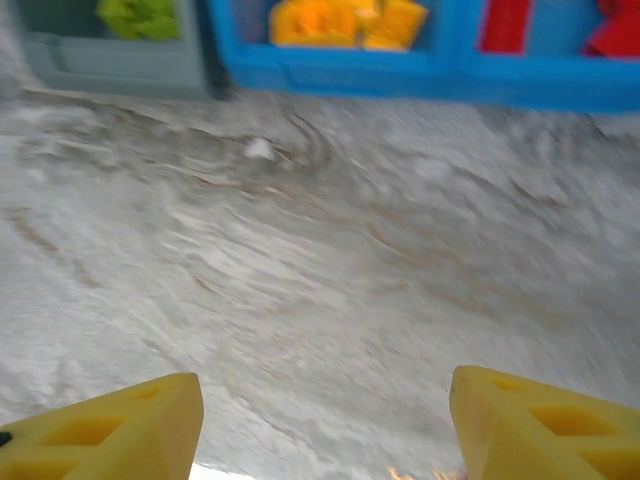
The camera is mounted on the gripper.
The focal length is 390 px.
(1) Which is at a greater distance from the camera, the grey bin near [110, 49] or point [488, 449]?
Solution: The grey bin near [110, 49].
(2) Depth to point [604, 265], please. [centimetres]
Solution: 24.8 cm.
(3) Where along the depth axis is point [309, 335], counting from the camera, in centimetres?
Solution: 26.6 cm.
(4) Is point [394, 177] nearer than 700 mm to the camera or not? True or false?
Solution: True.
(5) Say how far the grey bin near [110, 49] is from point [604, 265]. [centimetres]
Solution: 37.1 cm.
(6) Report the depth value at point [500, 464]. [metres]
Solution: 0.070 m.
